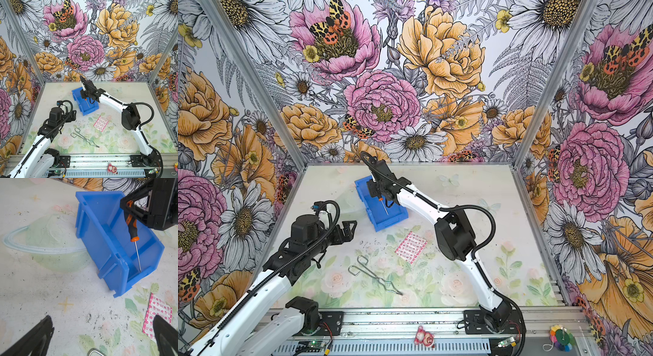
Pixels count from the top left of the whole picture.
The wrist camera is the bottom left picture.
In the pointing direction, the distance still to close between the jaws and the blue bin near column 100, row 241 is 16.9 cm.
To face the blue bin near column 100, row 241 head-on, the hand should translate 0.5 cm left and 2.4 cm up.
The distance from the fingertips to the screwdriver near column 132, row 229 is 18.5 cm.
